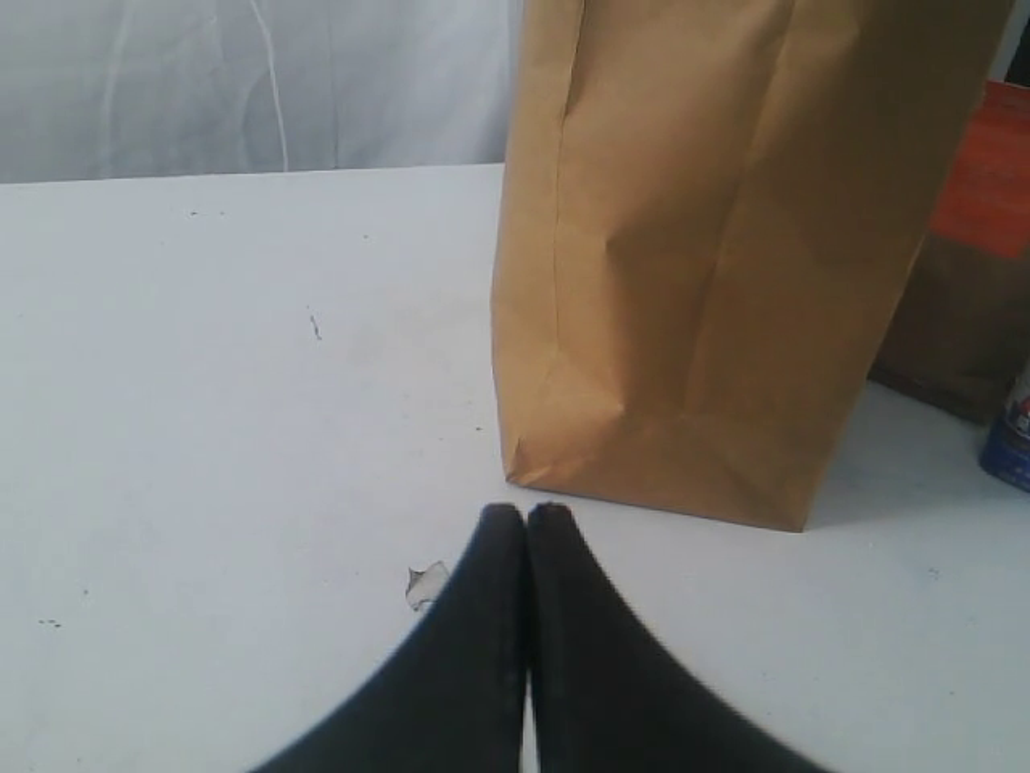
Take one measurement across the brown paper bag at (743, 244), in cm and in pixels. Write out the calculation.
Actual span ≈ 16.1 cm
Edges: (503, 214), (908, 266)
Span in the image = √((908 − 503)² + (266 − 214)²) = 408 px
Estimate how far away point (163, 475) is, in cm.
37.1
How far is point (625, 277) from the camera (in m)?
0.30
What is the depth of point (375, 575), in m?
0.33
